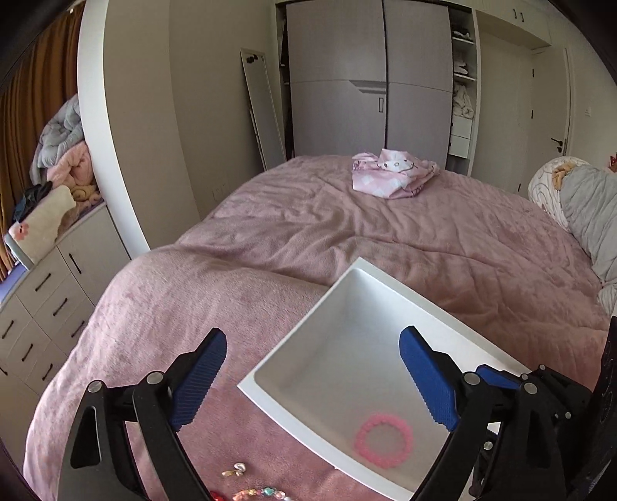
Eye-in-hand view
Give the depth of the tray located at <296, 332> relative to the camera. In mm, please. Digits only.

215

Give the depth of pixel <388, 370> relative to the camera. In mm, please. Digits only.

276

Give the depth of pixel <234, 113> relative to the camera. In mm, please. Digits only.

1412

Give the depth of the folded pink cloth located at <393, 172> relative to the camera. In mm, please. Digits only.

703

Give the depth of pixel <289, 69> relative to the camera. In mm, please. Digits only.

1676

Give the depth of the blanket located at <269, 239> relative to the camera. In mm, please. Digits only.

514

